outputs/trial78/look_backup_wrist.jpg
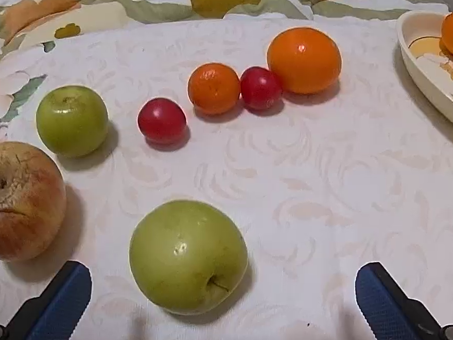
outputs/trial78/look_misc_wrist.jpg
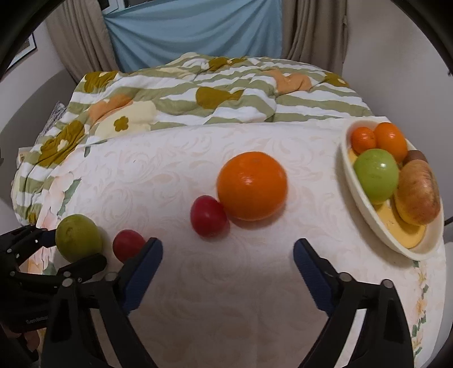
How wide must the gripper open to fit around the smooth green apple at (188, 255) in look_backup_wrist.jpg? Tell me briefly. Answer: Around 54 millimetres across.
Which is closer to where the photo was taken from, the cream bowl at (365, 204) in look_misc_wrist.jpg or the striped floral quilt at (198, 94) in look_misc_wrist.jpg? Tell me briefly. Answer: The cream bowl.
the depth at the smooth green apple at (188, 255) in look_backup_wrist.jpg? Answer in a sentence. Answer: The camera is 127 millimetres from the smooth green apple at (188, 255) in look_backup_wrist.jpg.
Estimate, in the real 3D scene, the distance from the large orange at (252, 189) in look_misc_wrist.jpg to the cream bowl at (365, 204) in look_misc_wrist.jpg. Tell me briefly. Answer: approx 99 millimetres
